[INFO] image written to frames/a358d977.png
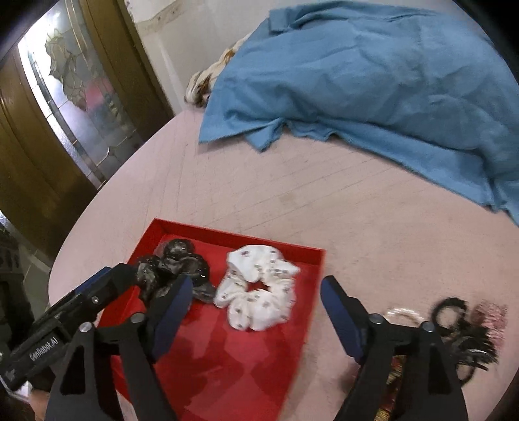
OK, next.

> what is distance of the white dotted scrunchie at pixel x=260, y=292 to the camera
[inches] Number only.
6.9
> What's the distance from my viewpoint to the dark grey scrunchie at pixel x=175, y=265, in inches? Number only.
7.6
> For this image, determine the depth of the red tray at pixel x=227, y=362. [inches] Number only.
6.6
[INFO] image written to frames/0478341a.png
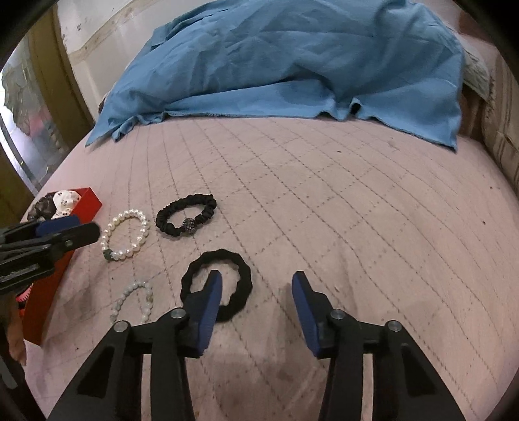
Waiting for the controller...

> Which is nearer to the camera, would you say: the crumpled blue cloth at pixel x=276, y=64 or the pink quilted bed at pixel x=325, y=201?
pink quilted bed
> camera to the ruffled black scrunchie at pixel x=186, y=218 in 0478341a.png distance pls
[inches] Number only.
6.8
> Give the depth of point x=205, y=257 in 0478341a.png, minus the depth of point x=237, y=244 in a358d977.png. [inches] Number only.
-3.4
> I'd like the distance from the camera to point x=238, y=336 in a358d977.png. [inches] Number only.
7.2
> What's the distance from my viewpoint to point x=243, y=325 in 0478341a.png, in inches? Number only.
4.7
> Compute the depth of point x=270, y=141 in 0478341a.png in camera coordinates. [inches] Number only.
9.7
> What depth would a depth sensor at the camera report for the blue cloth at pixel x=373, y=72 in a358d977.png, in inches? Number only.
9.0
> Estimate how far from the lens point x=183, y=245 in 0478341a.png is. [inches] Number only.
6.5
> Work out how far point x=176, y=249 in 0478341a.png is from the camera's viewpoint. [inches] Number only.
6.5
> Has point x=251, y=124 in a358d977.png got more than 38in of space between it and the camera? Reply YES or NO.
NO
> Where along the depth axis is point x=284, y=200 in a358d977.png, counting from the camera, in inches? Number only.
11.2
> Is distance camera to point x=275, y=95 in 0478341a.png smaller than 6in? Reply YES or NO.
NO
